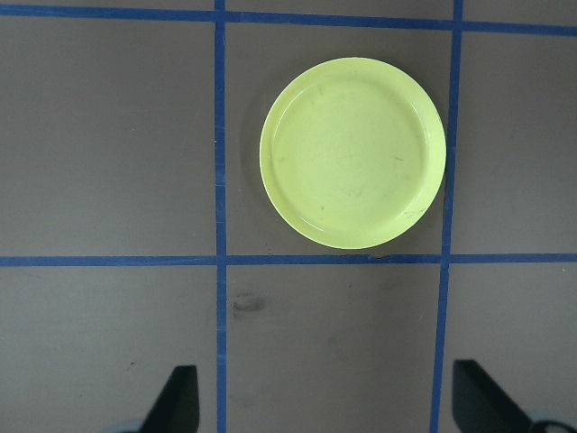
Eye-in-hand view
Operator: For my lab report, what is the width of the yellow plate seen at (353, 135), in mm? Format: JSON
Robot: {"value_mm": 187}
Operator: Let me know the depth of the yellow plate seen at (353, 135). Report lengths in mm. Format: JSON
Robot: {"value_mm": 424}
